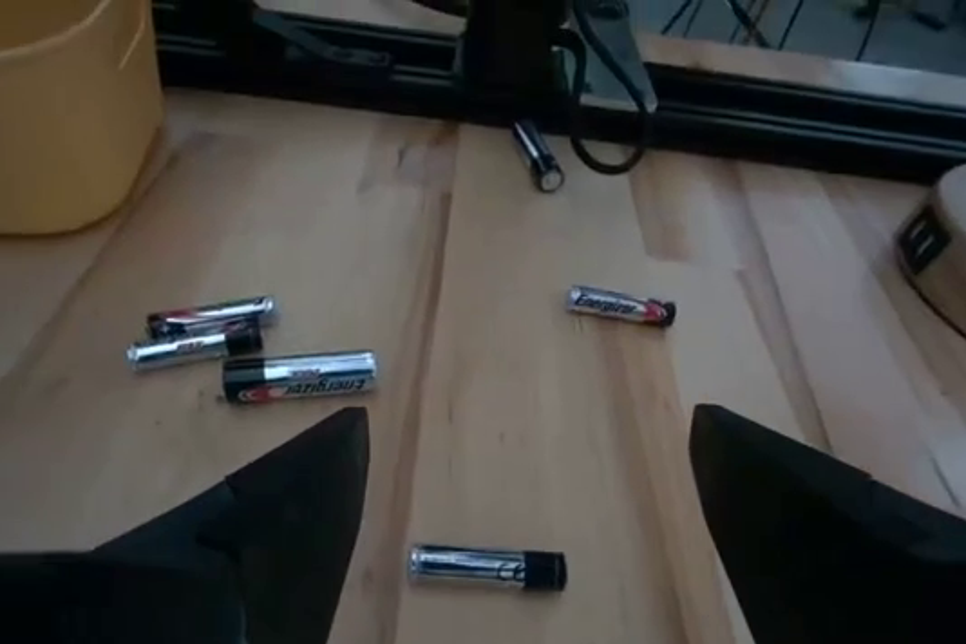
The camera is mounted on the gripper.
> From the viewpoint of someone looking out from the camera, is the yellow bin at (18, 93) on their right or left?
Left.
> Suppose wrapping paper unrolled sideways across the frame reached the black-and-silver battery at (511, 568) first and the silvery battery at (199, 319) second. Which edge, right or left, did it start at?
Right.
> With a horizontal ruler's zero at the left edge of the photo, which has the larger reading, the silvery battery at (199, 319) or the black-and-silver battery at (511, 568)?
The black-and-silver battery.
> Cropping in from just one edge, from which edge, bottom or top, would the silvery battery at (199, 319) survive longer than the black-and-silver battery at (511, 568)?
Bottom.
